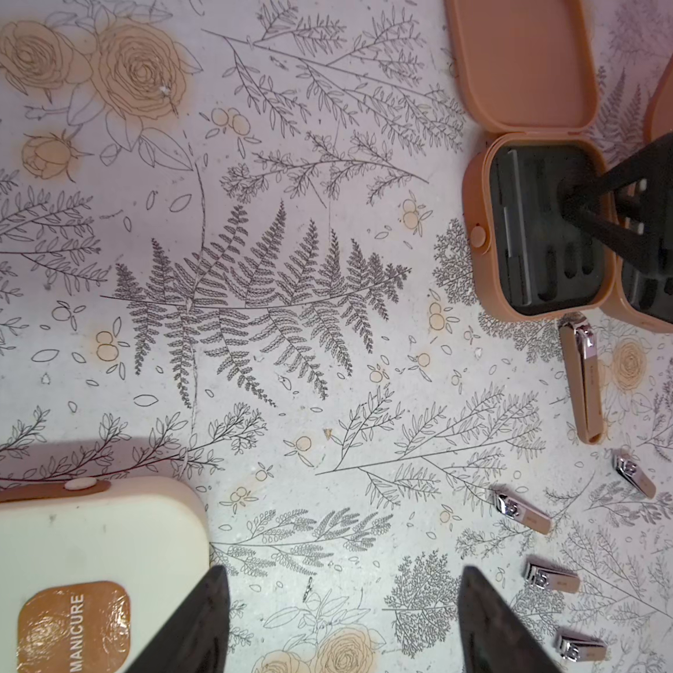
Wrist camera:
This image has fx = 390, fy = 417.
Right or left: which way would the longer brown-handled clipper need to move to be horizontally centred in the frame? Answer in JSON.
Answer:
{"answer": "left"}
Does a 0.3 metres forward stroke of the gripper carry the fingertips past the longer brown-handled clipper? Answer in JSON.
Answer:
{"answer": true}
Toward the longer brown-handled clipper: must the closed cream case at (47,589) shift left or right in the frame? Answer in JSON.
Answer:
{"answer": "right"}
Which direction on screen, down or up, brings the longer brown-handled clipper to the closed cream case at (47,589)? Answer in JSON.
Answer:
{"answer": "down"}
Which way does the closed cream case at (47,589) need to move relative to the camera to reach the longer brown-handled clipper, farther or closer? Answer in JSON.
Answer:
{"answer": "farther"}
